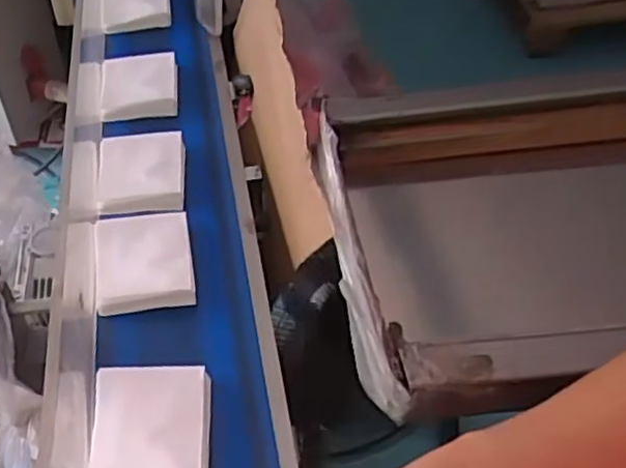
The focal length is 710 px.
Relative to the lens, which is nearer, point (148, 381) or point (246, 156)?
point (148, 381)

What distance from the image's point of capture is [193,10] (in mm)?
961

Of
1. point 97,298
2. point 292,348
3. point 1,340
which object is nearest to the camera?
point 1,340

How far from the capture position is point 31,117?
2055mm

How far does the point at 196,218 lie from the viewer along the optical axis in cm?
69.5

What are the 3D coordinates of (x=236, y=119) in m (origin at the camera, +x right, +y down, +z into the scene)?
(-0.094, -0.138, 0.847)

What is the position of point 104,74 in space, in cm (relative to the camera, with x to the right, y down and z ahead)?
(-25.9, -20.0, 84.1)

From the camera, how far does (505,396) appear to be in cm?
52.8

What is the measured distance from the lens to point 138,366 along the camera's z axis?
1.882 ft

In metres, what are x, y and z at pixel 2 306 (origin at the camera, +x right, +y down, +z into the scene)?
(-0.254, 0.061, 0.543)

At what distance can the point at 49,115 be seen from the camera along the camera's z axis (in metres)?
2.054

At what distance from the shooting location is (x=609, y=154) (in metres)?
0.771

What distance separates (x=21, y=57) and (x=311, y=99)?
2.775 feet

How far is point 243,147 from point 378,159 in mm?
179

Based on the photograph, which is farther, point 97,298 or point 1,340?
point 97,298

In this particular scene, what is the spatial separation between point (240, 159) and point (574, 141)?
1.086 feet

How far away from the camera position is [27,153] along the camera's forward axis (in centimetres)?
208.1

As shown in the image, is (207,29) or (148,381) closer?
(148,381)

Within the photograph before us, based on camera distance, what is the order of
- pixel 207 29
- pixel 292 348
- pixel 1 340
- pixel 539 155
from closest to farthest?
pixel 1 340
pixel 539 155
pixel 207 29
pixel 292 348

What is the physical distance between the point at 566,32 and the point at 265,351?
2.457 metres

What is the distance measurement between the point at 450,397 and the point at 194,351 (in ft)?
0.691

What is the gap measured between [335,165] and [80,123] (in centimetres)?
32.2

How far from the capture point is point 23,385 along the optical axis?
2.012 feet
